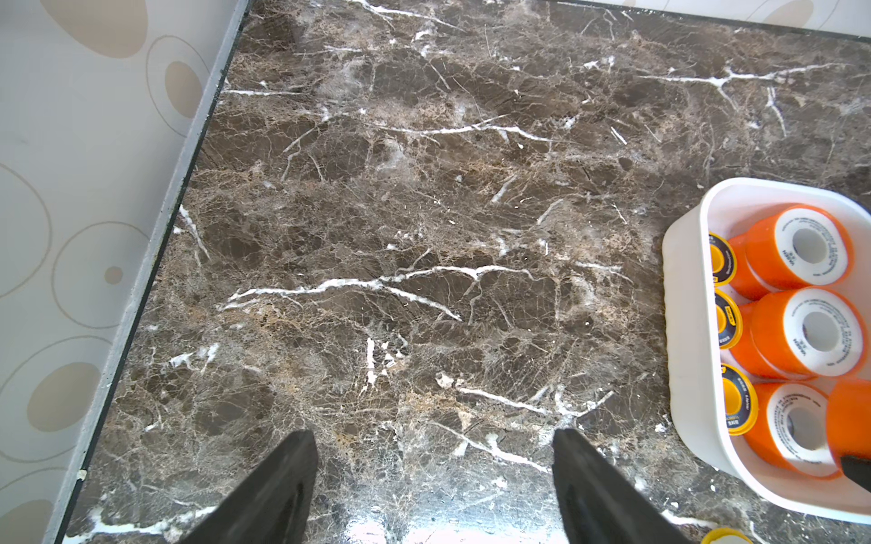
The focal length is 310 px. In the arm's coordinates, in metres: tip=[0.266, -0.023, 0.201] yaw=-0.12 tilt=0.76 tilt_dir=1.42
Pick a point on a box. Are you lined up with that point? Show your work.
Box: pixel (683, 329)
Spot straight below the gripper: (425, 395)
Error right in the picture ~ 0.231 m
Error up in the picture ~ 0.053 m
Picture right, in the arm's axes = (cos(yaw), sin(yaw)) = (cos(-0.12), sin(-0.12)) = (0.993, -0.120)
Picture up, in the arm's axes = (-sin(yaw), cos(yaw)) = (0.120, 0.993)
Move = error right * picture right + error up * picture up = 0.231 * (0.993, -0.120) + 0.053 * (0.120, 0.993) = (0.236, 0.025) m
Goal = tip + move = (0.266, -0.023) + (0.236, 0.025) = (0.502, 0.002) m
Length of the move = sqrt(0.236**2 + 0.025**2) = 0.237 m
Lined up (within 0.02 m)? 0.237 >= 0.02, so no
